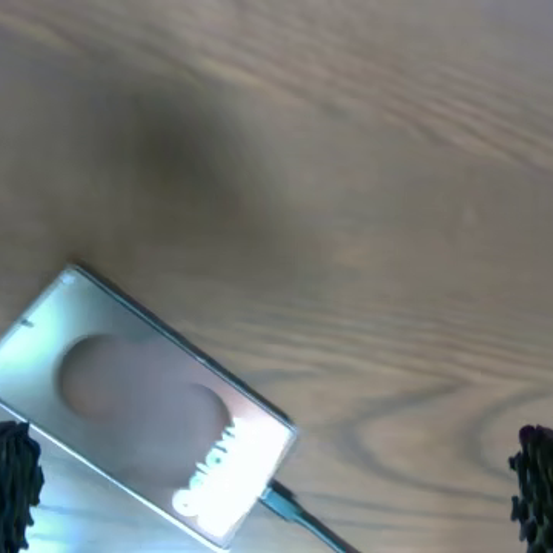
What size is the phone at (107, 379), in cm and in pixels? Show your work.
Physical span ~ 16.7 cm
Opposite edges: (19, 319), (265, 488)
Apparent span = sqrt((265 - 19)**2 + (488 - 319)**2) = 298 px
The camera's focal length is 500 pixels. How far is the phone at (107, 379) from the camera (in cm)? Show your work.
Depth = focal length * physical span / apparent span = 500 * 16.7 / 298 = 28.0 cm
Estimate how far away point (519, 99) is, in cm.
42.9
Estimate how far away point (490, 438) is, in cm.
35.3
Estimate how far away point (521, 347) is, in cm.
37.8
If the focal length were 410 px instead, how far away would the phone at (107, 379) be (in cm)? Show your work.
Depth = focal length * physical span / apparent span = 410 * 16.7 / 298 = 23.0 cm
